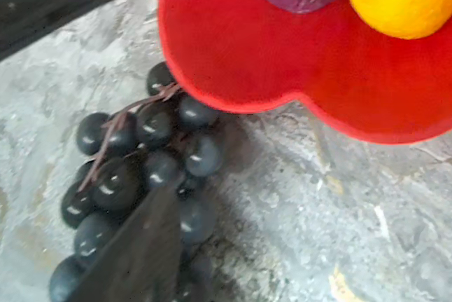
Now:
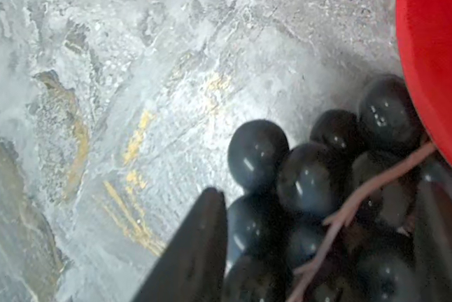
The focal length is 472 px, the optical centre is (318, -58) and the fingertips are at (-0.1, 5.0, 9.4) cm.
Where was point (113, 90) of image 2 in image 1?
[25, 158]
